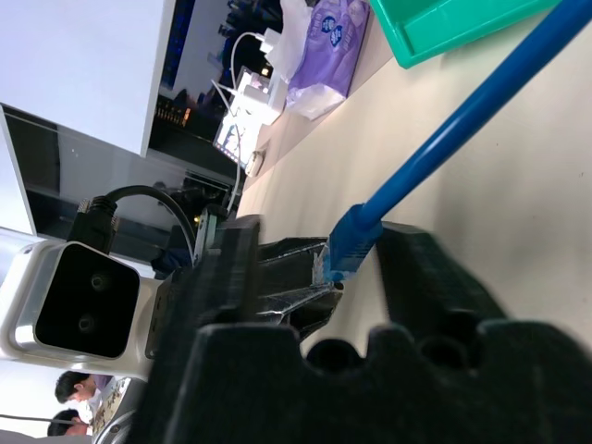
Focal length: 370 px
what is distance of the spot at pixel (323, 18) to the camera 40.8 cm
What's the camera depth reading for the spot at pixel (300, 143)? 47.6 cm
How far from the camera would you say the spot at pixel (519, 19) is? 18.2 cm
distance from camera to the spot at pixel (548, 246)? 15.0 cm
